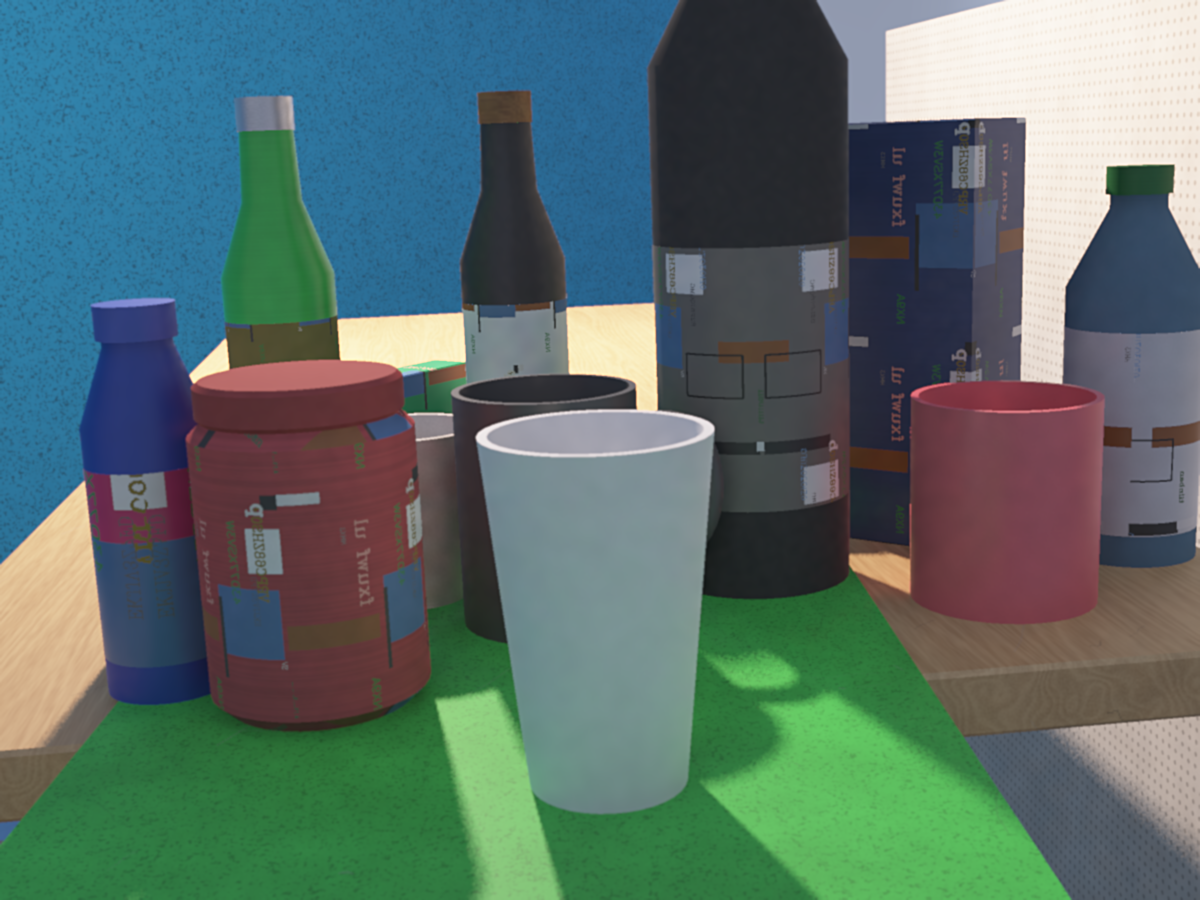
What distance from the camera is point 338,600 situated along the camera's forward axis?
0.503 m

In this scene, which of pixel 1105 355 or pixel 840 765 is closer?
pixel 840 765

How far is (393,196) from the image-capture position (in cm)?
396.6

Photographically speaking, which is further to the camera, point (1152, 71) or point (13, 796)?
point (1152, 71)

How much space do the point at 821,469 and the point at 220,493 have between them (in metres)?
0.269

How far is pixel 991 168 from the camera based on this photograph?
0.688 metres

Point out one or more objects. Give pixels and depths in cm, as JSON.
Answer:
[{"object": "box", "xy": [926, 287], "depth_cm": 69.5}, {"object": "cup", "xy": [601, 596], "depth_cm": 42.2}]

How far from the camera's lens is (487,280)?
80.4 centimetres

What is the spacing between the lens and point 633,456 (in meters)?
0.411

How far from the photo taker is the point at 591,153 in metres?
4.611

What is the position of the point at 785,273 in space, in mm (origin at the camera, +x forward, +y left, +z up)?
(616, -79, 75)

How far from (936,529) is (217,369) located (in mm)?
976

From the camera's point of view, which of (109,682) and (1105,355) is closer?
(109,682)

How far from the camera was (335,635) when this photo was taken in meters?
0.504

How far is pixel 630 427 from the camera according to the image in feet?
1.561

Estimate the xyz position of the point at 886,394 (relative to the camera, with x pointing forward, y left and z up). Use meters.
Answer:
(0.718, -0.142, 0.027)

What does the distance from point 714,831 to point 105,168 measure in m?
3.156

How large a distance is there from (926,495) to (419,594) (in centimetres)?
22.7
